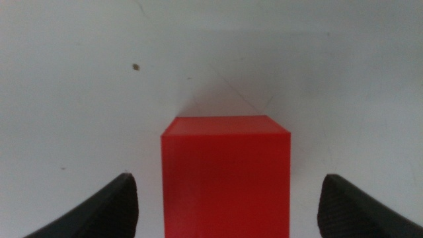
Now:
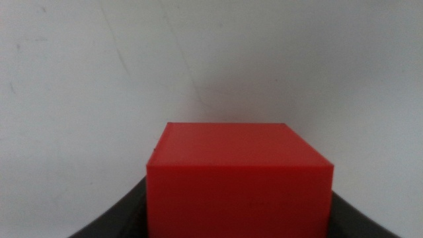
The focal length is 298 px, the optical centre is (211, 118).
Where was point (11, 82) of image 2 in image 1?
out of view
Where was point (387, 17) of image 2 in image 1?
out of view
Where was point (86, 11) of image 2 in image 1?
out of view
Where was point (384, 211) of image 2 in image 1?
[40, 112]
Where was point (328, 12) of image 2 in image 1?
out of view
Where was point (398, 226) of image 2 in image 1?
[57, 128]
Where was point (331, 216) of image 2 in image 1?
on the gripper
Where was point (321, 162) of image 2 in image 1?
on the gripper
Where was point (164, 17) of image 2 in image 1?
out of view
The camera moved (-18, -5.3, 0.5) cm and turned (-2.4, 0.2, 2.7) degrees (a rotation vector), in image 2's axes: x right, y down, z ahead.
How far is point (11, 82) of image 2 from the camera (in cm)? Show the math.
In image 1: out of view, so can't triangulate
Depth ≈ 13.3 cm
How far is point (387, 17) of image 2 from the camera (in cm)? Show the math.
In image 1: out of view, so can't triangulate
Depth ≈ 13.3 cm
